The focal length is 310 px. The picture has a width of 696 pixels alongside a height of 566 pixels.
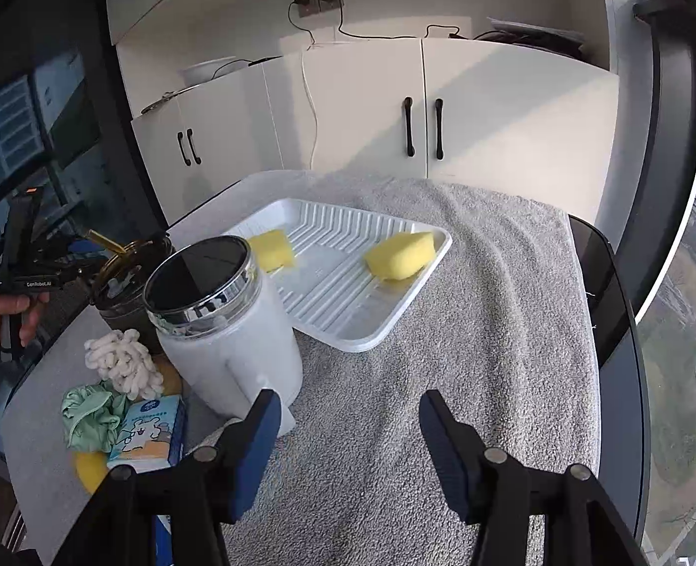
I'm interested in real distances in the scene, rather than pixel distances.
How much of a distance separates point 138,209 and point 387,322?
1369 millimetres

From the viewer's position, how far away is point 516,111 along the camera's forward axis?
0.442 meters

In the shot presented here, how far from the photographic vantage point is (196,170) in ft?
3.021

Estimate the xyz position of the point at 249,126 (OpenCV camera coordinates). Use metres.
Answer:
(-0.263, -0.431, 0.724)

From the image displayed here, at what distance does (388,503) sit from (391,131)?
63.6cm

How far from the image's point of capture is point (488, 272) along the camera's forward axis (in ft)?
0.992

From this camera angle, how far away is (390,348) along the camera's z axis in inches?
9.79

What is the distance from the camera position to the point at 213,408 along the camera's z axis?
19.1 cm

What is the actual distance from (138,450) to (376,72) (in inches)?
26.85

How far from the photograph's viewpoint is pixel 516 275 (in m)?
0.305

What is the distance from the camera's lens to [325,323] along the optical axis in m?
0.277

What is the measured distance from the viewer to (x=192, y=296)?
0.144m

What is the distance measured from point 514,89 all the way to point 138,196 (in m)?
1.399

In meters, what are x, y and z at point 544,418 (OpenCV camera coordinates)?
(0.148, 0.096, 0.178)

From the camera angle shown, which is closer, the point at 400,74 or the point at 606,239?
the point at 606,239

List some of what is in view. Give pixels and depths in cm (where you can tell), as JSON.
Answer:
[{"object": "tissue pack", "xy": [148, 434], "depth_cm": 15.7}, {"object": "tray", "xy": [348, 339]}, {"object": "chrome lid", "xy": [222, 321], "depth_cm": 15.2}, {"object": "green cloth", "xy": [90, 415]}]

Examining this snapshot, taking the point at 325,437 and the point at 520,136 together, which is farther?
the point at 520,136

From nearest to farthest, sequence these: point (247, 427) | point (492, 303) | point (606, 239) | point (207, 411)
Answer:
point (247, 427)
point (207, 411)
point (492, 303)
point (606, 239)
